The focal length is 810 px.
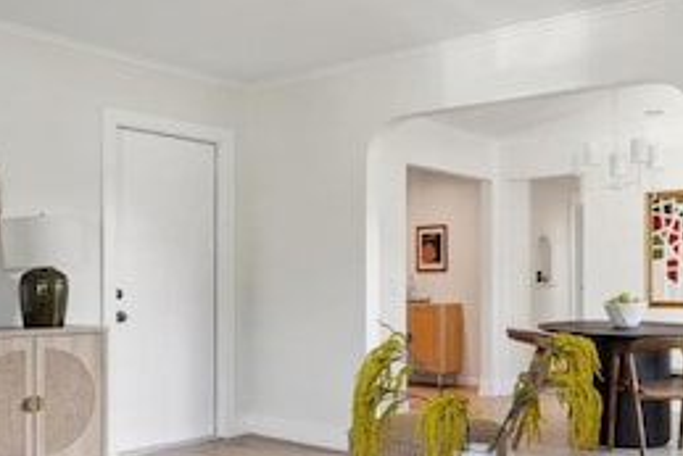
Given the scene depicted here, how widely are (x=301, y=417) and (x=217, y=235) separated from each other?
4.50 feet

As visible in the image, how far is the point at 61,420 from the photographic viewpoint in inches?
168

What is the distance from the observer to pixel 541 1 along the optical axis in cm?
393

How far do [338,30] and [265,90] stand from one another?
4.40 feet

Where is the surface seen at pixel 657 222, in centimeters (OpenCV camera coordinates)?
(297, -4, 733)

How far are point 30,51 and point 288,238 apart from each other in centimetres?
188

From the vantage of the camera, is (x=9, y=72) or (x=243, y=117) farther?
(x=243, y=117)

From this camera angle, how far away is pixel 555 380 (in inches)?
74.5

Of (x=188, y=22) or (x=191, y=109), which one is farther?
(x=191, y=109)

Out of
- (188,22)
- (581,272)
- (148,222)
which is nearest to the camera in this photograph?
(188,22)

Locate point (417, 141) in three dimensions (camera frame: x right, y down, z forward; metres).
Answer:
(0.66, -0.71, 6.81)

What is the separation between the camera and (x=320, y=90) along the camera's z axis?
212 inches

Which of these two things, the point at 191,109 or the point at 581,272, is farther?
the point at 581,272

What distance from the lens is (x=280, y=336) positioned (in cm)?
550

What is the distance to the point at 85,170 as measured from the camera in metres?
4.93

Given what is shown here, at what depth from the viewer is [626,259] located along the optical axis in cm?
750

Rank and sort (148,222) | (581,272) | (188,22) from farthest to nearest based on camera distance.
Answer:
(581,272) > (148,222) > (188,22)

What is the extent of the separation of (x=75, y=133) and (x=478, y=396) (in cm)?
446

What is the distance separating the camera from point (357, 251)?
5123 mm

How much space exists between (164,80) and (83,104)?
0.62 meters

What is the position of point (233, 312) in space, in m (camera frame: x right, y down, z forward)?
(-0.73, 0.61, 5.69)

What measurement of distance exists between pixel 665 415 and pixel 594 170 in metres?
2.06

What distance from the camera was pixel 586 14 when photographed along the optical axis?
406 centimetres
